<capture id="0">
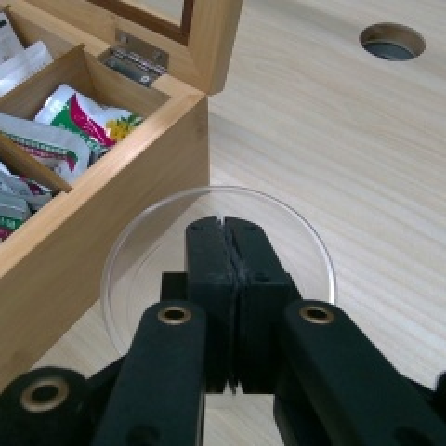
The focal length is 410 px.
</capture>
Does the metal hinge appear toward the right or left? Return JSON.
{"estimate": "left"}
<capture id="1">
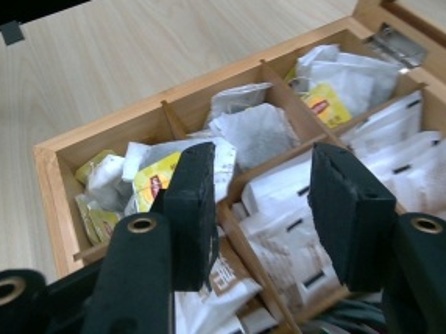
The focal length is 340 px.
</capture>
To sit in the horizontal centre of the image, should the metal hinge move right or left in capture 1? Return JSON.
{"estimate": "left"}
